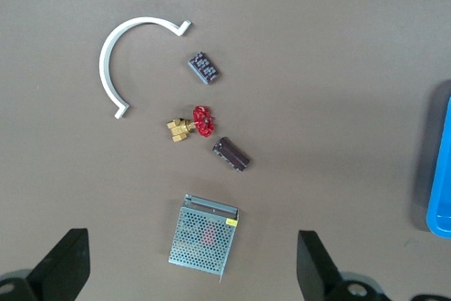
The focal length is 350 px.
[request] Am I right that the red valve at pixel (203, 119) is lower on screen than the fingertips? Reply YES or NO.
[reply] NO
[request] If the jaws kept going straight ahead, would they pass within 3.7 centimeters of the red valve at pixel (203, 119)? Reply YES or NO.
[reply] YES
